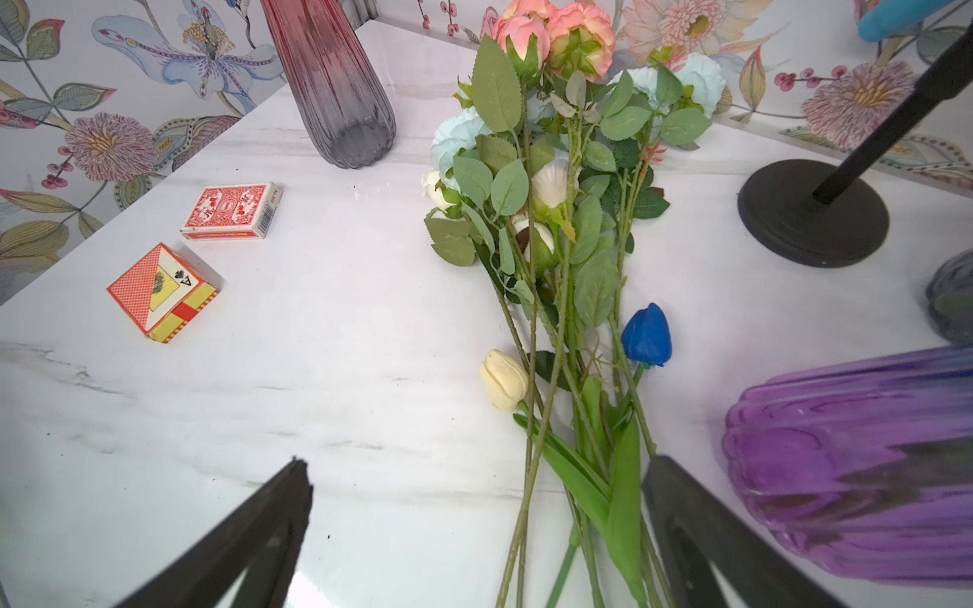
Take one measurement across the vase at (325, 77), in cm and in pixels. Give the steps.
Real size ≈ 8.4 cm
Opposite edges: (292, 90), (369, 62)
Size in the image = √((369 − 292)² + (90 − 62)²) = 82 px
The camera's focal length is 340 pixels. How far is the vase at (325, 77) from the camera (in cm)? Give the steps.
Depth = focal length × real size ÷ size in the image = 340 × 8.4 ÷ 82 = 34.8 cm
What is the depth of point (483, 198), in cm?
29.4
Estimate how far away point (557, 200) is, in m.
0.298
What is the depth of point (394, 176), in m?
0.412
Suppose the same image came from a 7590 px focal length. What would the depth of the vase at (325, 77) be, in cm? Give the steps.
Depth = focal length × real size ÷ size in the image = 7590 × 8.4 ÷ 82 = 777.5 cm
